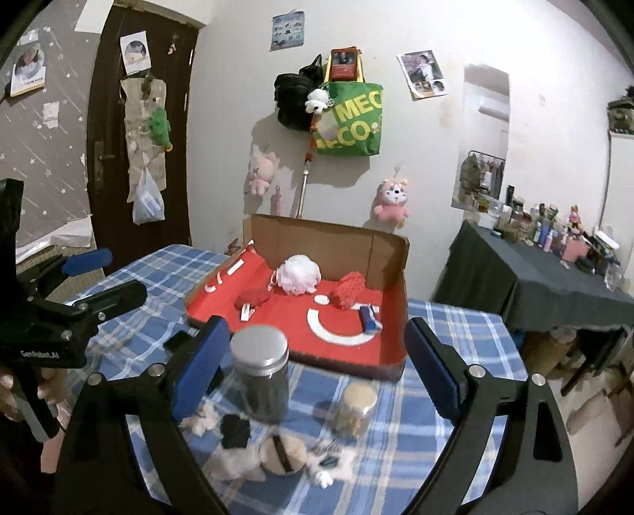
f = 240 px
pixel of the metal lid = (262, 372)
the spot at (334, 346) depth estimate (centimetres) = 37.7
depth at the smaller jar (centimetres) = 20.4
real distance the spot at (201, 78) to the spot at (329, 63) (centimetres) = 94.1
